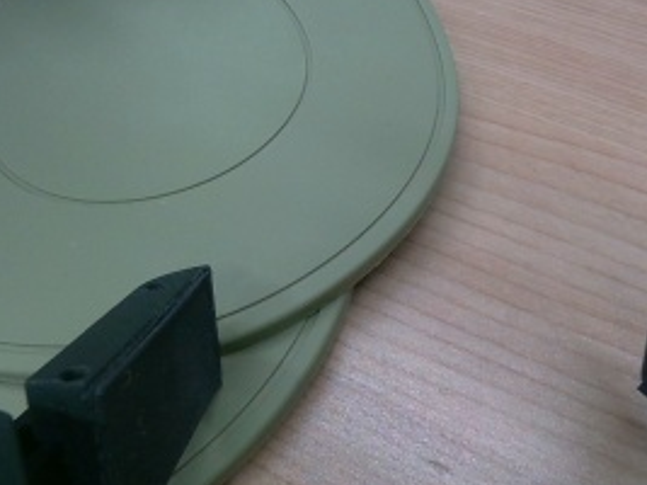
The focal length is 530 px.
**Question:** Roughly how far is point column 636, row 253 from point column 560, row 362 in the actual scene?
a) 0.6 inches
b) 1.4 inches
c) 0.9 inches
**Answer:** b

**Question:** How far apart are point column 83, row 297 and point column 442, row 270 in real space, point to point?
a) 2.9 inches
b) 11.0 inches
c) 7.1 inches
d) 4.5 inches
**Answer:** a

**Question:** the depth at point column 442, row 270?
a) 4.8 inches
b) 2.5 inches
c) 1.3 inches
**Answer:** a

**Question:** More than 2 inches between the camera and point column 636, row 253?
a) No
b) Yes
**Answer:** b

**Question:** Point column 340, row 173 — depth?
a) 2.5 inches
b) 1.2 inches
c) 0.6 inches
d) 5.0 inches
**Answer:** d

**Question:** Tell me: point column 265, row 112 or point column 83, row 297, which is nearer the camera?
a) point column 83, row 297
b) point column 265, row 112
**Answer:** a

